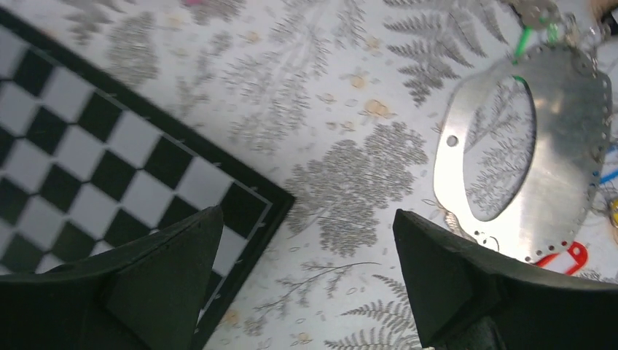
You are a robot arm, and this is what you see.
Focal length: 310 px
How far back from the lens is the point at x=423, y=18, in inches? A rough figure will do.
roughly 10 in
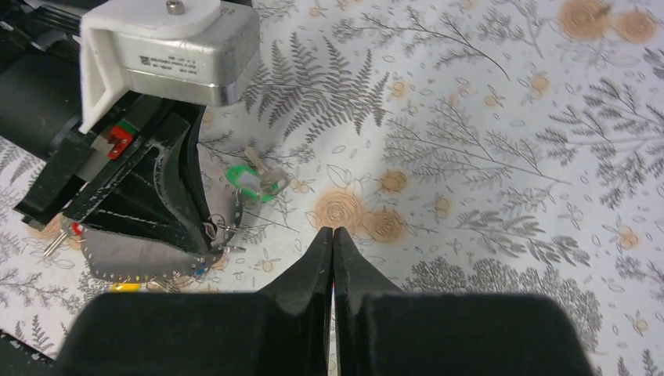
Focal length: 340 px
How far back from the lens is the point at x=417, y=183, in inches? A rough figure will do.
roughly 11 in
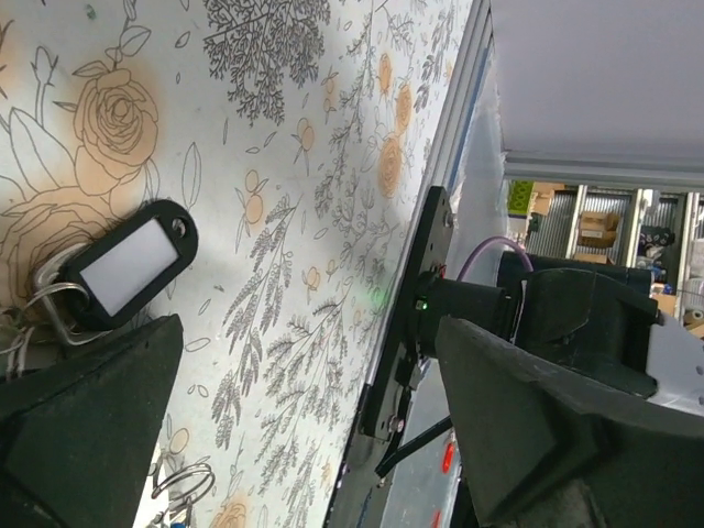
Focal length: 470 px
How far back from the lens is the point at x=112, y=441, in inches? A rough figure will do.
roughly 4 in
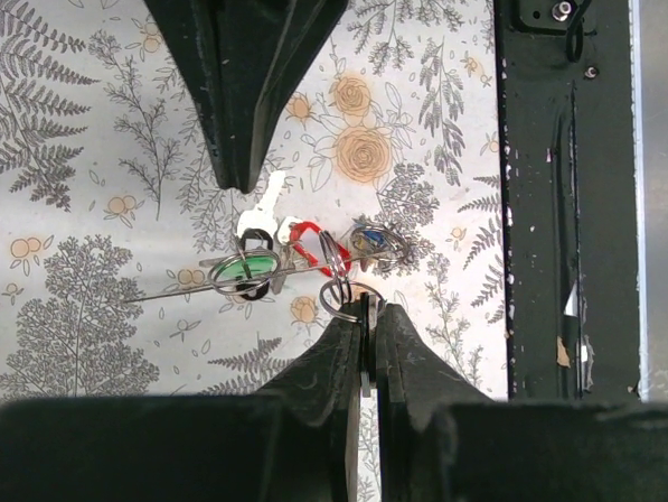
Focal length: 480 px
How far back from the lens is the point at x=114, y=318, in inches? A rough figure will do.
roughly 13 in
